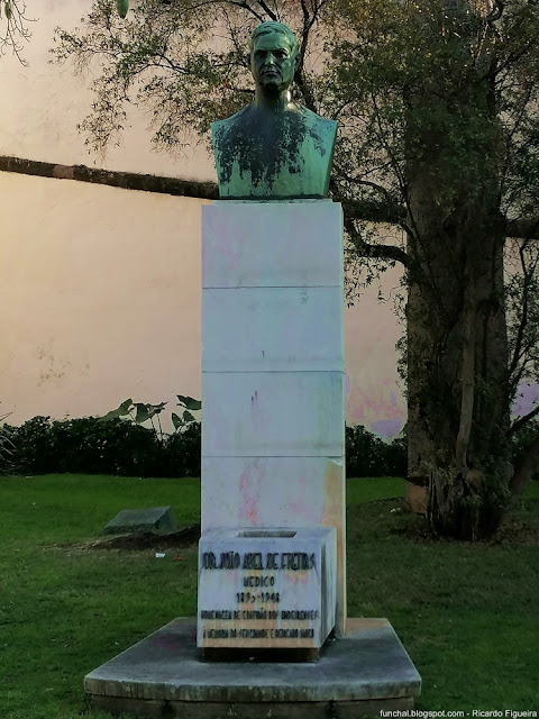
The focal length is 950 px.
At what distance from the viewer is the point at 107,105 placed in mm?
8781

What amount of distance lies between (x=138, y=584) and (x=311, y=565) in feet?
9.45

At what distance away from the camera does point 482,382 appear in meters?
8.03

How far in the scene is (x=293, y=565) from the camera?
3816 mm

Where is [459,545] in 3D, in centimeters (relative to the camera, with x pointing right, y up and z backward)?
(154, -150, -767)

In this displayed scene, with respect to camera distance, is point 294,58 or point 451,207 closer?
point 294,58

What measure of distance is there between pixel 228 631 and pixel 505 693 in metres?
1.20

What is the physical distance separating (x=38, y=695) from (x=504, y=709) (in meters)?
1.92

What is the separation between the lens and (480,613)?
559 cm

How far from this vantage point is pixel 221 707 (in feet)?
11.6

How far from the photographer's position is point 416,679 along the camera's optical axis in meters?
3.56

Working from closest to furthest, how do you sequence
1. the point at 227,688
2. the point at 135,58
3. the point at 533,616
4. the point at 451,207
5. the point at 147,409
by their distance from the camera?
the point at 227,688, the point at 533,616, the point at 451,207, the point at 135,58, the point at 147,409

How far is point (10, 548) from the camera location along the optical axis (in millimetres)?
7664

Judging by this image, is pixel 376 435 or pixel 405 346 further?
pixel 376 435

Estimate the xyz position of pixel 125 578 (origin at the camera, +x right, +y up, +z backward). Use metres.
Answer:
(-1.01, -1.53, -6.65)

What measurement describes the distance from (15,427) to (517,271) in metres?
7.04

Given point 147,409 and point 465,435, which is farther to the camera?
point 147,409

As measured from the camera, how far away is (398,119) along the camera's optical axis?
691 cm

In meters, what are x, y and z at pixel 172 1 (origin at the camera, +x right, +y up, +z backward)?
(-0.86, 3.15, -8.38)

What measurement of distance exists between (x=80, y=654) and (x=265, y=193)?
8.06 ft

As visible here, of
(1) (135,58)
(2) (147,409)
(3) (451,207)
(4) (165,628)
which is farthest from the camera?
(2) (147,409)

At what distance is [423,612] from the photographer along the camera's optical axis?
5.63m

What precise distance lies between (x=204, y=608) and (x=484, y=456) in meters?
4.66
